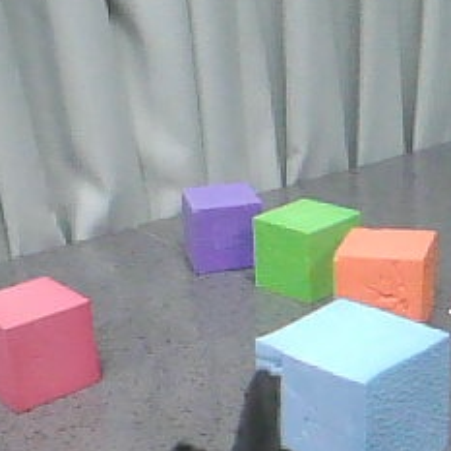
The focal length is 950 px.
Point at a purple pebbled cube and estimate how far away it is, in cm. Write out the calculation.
Position in the image: (221, 211)
Endpoints: (220, 184), (226, 270)
Size in pixels = √((226 - 220)² + (270 - 184)²) = 86 px
Actual size ≈ 7.7 cm
Distance from the camera = focal length × actual size / size in pixels = 950 × 7.7 / 86 = 85.1 cm
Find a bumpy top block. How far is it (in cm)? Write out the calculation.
Position in the image: (299, 237)
Endpoints: (282, 294), (313, 200)
Size in pixels = √((313 - 282)² + (294 - 200)²) = 99 px
Actual size ≈ 7.9 cm
Distance from the camera = focal length × actual size / size in pixels = 950 × 7.9 / 99 = 75.8 cm
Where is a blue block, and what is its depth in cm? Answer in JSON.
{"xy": [366, 370], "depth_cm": 38.1}
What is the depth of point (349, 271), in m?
0.66
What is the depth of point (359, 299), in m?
0.67
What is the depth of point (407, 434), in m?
0.41
